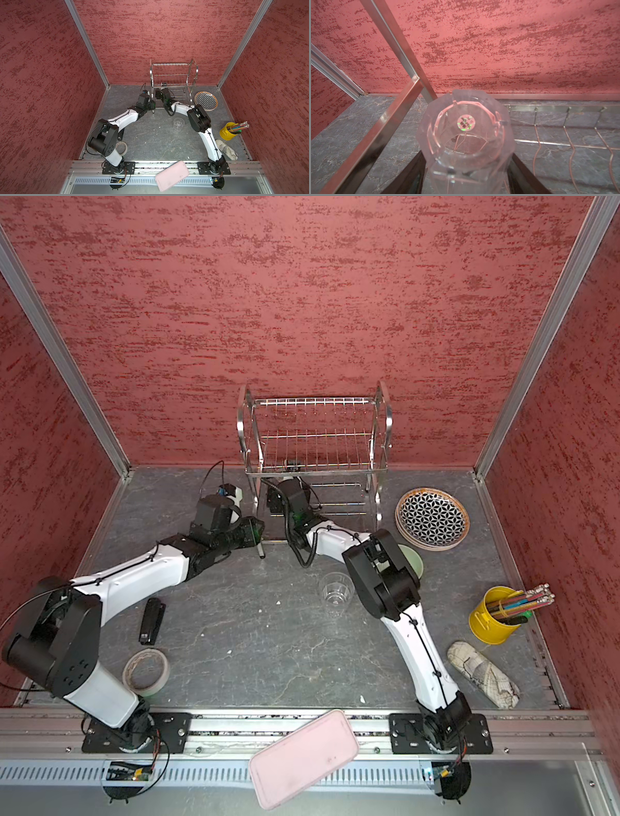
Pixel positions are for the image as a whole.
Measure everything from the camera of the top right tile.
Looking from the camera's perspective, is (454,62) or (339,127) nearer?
(454,62)

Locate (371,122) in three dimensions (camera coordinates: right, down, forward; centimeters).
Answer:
(-27.2, 7.7, 32.0)

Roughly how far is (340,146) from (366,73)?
225 mm

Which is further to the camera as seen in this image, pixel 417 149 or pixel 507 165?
pixel 417 149

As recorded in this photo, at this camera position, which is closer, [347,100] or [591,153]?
[591,153]

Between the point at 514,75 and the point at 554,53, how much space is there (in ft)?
0.26

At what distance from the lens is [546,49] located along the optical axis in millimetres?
203

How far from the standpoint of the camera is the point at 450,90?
1.137 feet

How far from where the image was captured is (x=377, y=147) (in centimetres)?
8.4

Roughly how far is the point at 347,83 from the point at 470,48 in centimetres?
52.0

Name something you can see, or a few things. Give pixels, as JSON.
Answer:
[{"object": "clear cup", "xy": [466, 134]}]

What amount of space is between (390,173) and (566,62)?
0.39 meters

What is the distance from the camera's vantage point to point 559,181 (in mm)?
150

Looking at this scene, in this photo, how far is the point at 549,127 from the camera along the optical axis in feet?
0.65

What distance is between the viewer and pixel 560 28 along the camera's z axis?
0.581ft

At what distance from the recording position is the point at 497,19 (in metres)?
0.19

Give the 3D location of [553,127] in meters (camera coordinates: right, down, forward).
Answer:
(0.164, 0.057, 0.198)

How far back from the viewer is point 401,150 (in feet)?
0.78
